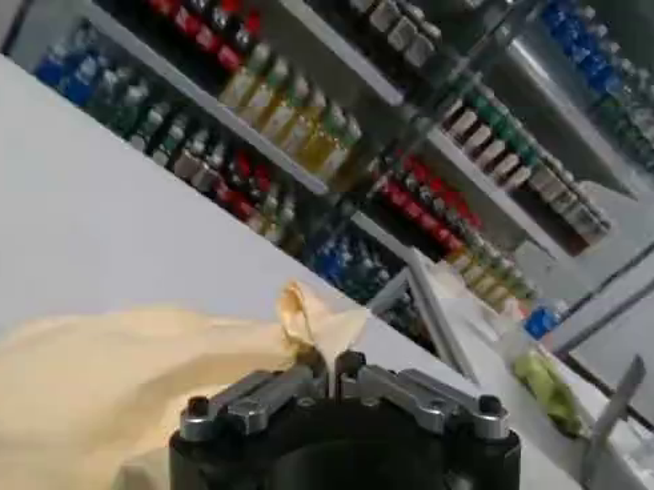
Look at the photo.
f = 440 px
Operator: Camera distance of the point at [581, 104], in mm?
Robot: ~1514 millimeters.
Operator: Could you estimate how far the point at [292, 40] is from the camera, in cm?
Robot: ~149.6 centimeters.
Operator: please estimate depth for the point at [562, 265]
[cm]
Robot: ~174.0 centimeters.
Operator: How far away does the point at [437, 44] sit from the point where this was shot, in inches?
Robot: ~52.3 inches.
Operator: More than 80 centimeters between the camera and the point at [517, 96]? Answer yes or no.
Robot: Yes.
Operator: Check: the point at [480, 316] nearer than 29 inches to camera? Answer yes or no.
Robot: No.
